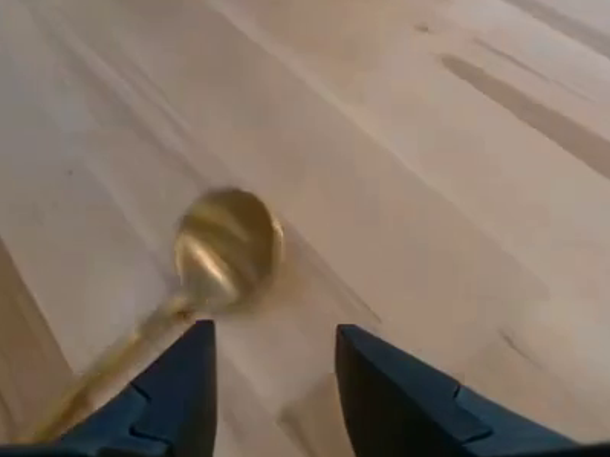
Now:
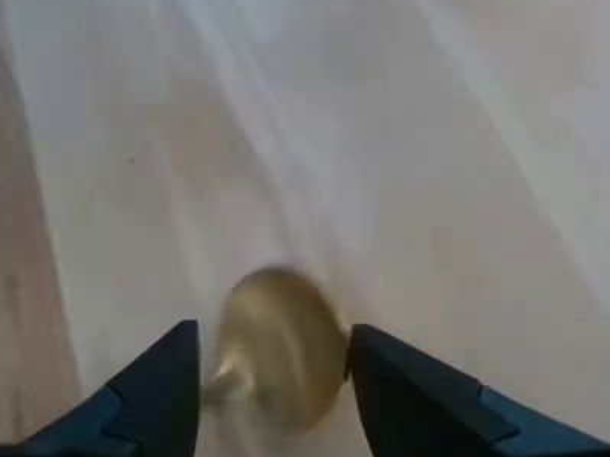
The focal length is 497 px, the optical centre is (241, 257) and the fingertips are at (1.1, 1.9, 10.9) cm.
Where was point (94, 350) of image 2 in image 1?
[71, 332]
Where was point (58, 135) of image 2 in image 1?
out of view
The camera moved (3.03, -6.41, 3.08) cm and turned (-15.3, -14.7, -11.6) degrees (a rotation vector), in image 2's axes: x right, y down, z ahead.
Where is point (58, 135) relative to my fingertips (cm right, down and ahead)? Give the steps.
Same point in image 1: out of view, so can't triangulate
Depth by eye ~ 17.6 cm
Right of the camera = (x - centre x) * depth / focal length = (58 - 241) * 17.6 / 497 = -6.5 cm
Down from the camera = (y - centre y) * depth / focal length = (135 - 257) * 17.6 / 497 = -4.3 cm
From the fingertips = (right, down, depth) - fingertips = (-6.5, -4.3, 17.6) - (1.1, 1.9, 10.9) = (-7.6, -6.2, 6.7) cm
Would the fingertips close on that exact spot? no
